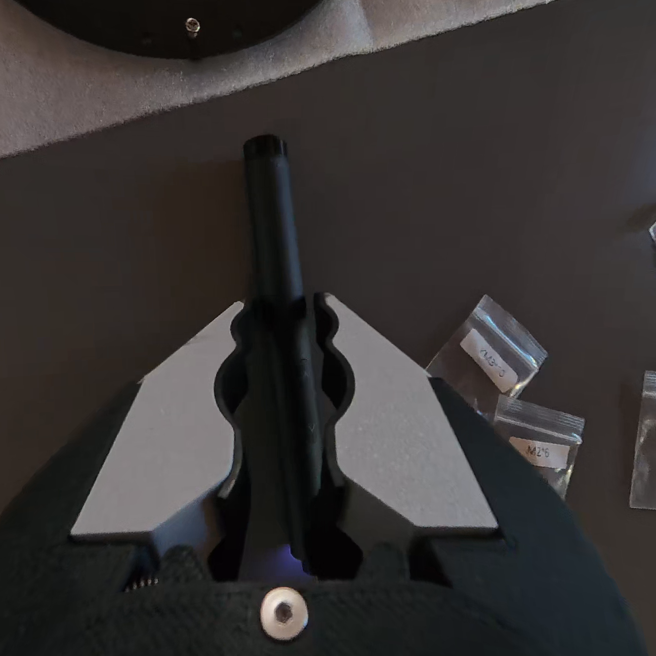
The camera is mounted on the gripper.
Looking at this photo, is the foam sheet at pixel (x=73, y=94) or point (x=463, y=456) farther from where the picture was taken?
the foam sheet at pixel (x=73, y=94)
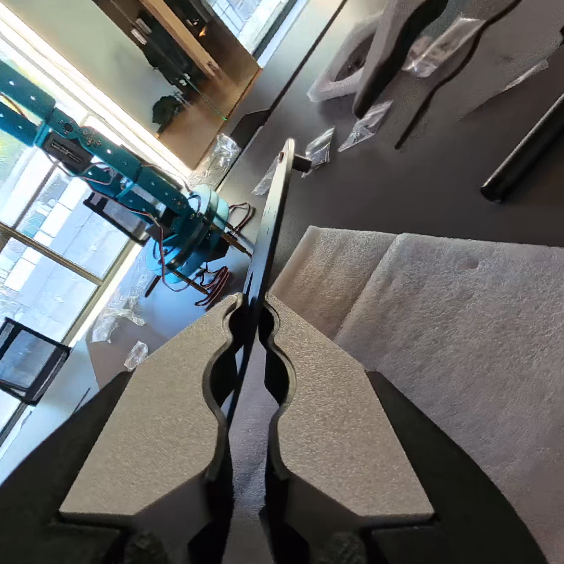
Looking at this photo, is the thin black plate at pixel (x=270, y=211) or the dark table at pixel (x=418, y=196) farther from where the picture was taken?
the dark table
